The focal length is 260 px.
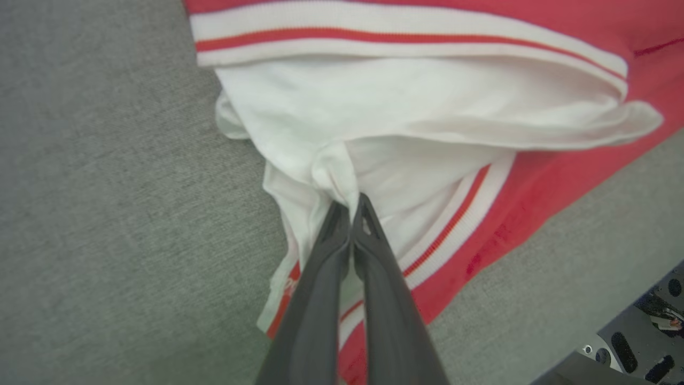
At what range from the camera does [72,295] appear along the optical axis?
9.2cm

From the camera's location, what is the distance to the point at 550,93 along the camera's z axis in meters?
0.10

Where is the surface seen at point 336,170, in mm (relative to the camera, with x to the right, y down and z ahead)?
(-2, -5, 95)

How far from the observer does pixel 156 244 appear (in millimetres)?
97

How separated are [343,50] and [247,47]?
3.5cm

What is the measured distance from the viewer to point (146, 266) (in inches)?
3.80

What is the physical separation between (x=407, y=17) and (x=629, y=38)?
11.8 centimetres

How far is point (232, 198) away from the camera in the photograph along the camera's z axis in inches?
4.01

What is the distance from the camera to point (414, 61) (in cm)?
10.2

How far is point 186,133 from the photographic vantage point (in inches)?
4.02

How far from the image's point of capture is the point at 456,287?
11.0 centimetres

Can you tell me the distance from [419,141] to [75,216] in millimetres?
134

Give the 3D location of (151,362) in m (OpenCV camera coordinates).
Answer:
(-0.073, 0.068, 0.095)

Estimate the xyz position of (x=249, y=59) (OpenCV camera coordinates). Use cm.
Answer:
(-3.4, -4.6, 9.5)

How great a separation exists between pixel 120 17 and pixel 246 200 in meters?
0.10

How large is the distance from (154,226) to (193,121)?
0.143 ft

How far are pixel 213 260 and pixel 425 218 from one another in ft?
0.28

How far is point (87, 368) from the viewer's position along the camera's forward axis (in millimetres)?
92
